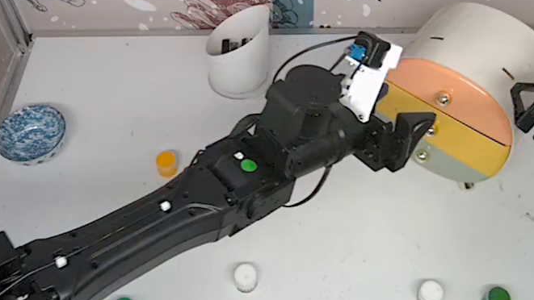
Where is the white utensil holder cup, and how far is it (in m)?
(237, 41), 1.108 m
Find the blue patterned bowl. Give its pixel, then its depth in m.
(31, 134), 1.048 m
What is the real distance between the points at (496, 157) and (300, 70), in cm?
42.2
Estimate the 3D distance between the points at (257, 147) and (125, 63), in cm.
68.0
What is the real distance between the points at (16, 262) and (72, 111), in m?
0.675
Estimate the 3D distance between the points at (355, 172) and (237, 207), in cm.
18.8
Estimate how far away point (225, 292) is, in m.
0.884
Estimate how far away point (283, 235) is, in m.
0.938
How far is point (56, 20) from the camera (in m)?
1.243
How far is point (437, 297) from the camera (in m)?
0.848
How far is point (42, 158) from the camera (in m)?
0.983
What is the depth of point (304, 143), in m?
0.572
